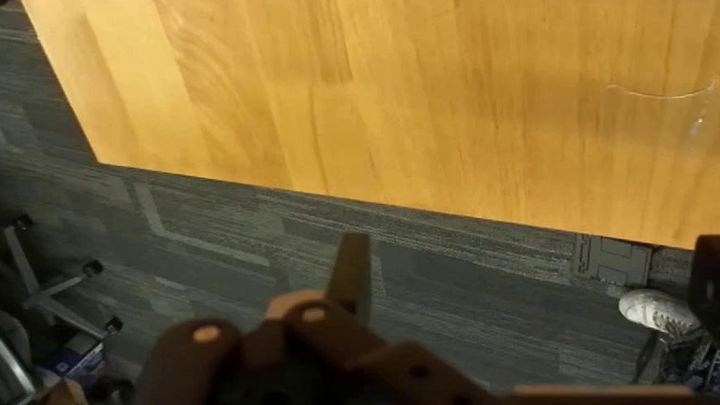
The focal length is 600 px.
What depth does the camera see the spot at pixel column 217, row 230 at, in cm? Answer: 234.1
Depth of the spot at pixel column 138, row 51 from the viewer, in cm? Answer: 48.0
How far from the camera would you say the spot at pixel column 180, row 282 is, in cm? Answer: 270.4
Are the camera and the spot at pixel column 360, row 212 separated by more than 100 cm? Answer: Yes.
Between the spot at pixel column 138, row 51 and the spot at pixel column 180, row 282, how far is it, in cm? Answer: 234.7
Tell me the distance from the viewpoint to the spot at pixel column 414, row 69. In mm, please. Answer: 367
